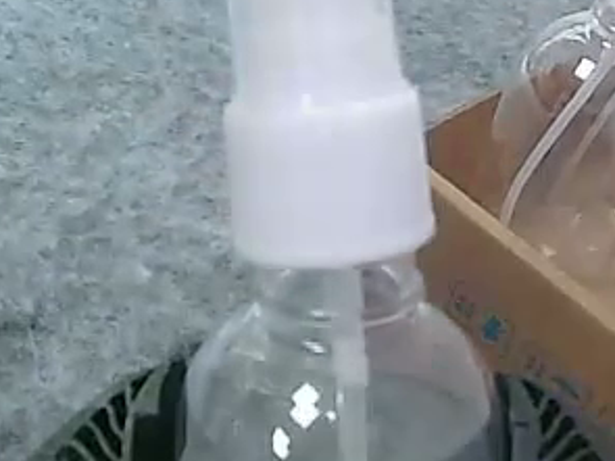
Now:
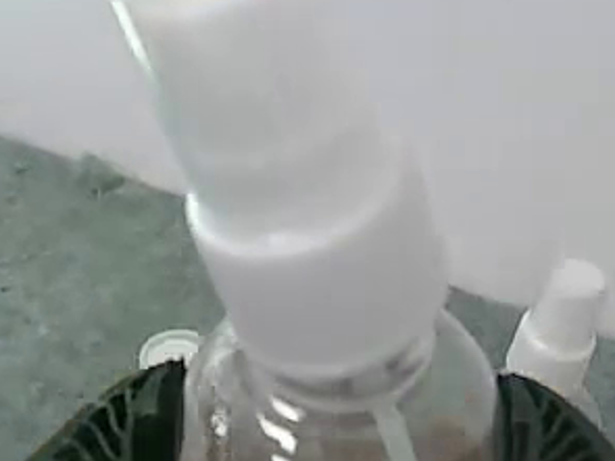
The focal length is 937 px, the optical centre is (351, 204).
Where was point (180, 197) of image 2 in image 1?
out of view
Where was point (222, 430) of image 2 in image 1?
moved
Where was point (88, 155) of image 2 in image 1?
out of view
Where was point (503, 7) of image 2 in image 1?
out of view
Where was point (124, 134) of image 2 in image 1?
out of view
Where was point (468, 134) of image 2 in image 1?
out of view
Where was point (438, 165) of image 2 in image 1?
out of view
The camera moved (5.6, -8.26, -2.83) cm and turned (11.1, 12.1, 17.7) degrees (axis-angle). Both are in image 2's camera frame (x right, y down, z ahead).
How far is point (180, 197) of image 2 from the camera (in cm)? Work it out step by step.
Same point in image 1: out of view, so can't triangulate
Estimated depth ≈ 62.6 cm
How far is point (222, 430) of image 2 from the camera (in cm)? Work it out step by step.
Same point in image 1: it moved, so can't triangulate
Estimated depth ≈ 11.5 cm
